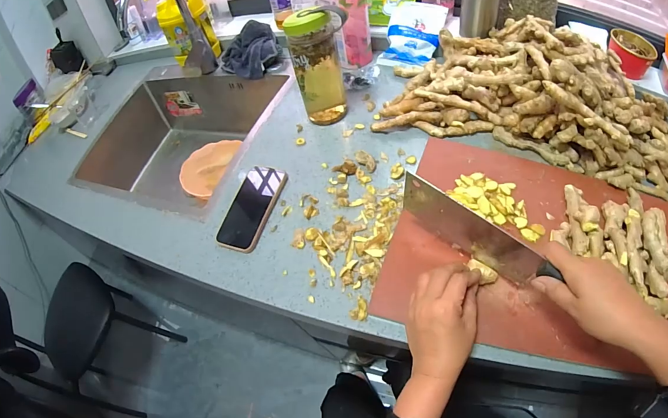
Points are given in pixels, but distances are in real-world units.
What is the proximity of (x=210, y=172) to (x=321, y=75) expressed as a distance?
48.5cm

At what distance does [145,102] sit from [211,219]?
0.68 m

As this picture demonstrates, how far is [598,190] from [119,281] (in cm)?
195.2

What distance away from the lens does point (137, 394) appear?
1.28 metres

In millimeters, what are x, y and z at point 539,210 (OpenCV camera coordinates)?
(286, -2, 449)

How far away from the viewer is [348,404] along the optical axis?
2.012ft

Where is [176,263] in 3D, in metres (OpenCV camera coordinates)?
(-0.269, 0.082, 0.562)

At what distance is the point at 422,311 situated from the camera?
1.203ft

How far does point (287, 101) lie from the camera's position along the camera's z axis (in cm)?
71.3

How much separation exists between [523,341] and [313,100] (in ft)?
1.62

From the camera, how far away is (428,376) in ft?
1.16

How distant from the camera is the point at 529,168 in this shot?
0.49m

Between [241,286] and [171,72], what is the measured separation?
754 millimetres

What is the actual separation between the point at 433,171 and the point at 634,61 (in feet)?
1.69

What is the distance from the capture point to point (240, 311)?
1.33 m

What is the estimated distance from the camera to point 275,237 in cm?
53.3

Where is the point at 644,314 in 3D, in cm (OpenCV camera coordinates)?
(26.3, 8.9, 21.5)

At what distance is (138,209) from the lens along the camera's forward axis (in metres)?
0.65
